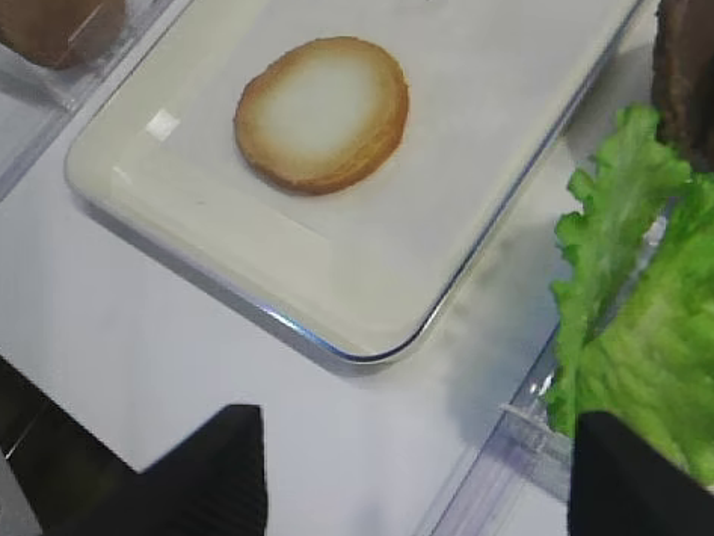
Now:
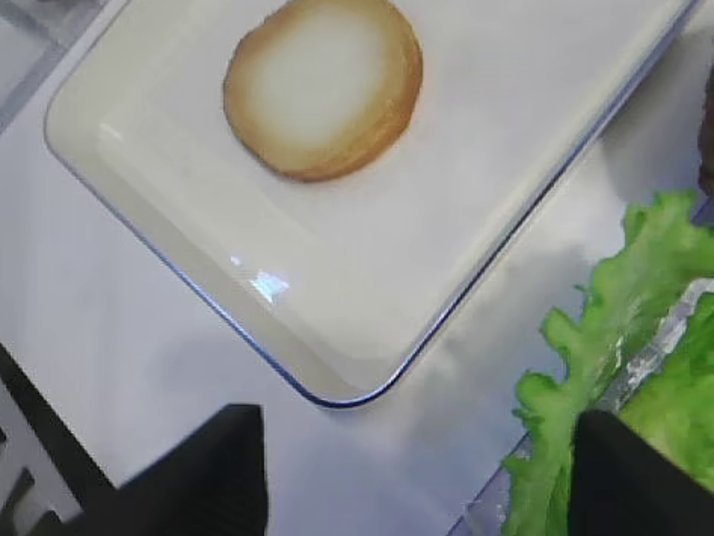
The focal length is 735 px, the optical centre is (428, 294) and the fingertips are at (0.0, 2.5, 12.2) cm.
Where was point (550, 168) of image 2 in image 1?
[527, 155]
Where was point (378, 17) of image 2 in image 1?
[368, 56]
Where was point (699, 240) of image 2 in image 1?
[665, 156]
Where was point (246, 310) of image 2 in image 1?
[274, 304]
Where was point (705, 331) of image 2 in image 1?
[683, 211]
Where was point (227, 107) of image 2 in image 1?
[238, 139]
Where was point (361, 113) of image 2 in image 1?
[362, 129]
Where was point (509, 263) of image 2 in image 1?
[501, 239]
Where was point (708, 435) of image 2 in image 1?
[697, 278]
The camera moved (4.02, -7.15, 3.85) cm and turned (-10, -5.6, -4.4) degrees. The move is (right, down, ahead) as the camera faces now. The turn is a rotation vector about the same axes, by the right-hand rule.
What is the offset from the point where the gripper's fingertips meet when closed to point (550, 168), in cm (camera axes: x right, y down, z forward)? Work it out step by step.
Same point in image 1: (527, 155)
Lens distortion: small
With the camera's turn undone = (527, 155) rotated by (10, 5.6, 4.4) degrees = (625, 24)
Shift in y = 24 - 168 = -144 px
Pixels from centre = 24 - 294 = -270 px
Depth = (focal length * move down - pixels from centre * move ahead) / shift = (735 * (-7.15) - (-270) * 3.85) / (-144) = (-5255.25 - (-1039.5)) / (-144) = -4215.75 / (-144) = 29.3 cm
Right of the camera = (x - centre x) * depth / focal length = (550 - 428) * 29.3 / 735 = 4.9 cm
Down from the camera = (y - centre y) * depth / focal length = (168 - 294) * 29.3 / 735 = -5.0 cm
Offset = (right, down, depth) - fingertips = (4.9, -5.0, 29.3) - (0.0, 2.5, 12.2) = (4.9, -7.5, 17.1) cm
Between the fingers? no
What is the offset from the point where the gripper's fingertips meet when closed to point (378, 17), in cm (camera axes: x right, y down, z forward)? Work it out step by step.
Same point in image 1: (368, 56)
Lens distortion: small
With the camera's turn undone = (368, 56) rotated by (10, 5.6, 4.4) degrees = (463, -97)
Shift in y = -97 - 17 = -114 px
Pixels from centre = -97 - 294 = -391 px
Depth = (focal length * move down - pixels from centre * move ahead) / shift = (735 * (-7.15) - (-391) * 3.85) / (-114) = (-5255.25 - (-1505.35)) / (-114) = -3749.9 / (-114) = 32.9 cm
Right of the camera = (x - centre x) * depth / focal length = (378 - 428) * 32.9 / 735 = -2.2 cm
Down from the camera = (y - centre y) * depth / focal length = (17 - 294) * 32.9 / 735 = -12.4 cm
Offset = (right, down, depth) - fingertips = (-2.2, -12.4, 32.9) - (0.0, 2.5, 12.2) = (-2.2, -14.9, 20.7) cm
Between the fingers? no
